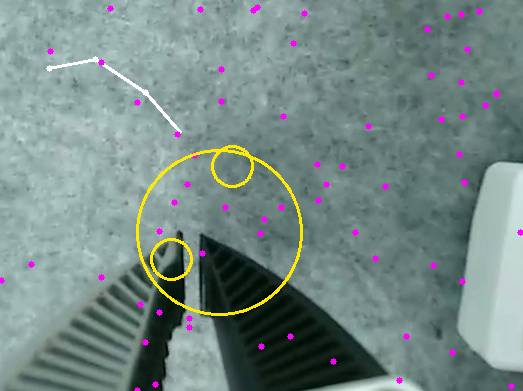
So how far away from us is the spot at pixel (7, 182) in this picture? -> 13.9 cm.
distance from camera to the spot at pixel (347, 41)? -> 13.7 cm.
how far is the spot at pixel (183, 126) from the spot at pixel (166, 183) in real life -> 1.6 cm.
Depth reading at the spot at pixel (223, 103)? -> 13.8 cm.
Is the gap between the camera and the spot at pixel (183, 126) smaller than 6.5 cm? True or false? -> False.
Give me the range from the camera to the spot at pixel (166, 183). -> 14.0 cm.
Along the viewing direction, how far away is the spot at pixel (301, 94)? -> 13.8 cm.
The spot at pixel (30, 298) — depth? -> 14.3 cm.
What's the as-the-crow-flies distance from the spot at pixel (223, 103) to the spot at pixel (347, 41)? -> 3.7 cm.
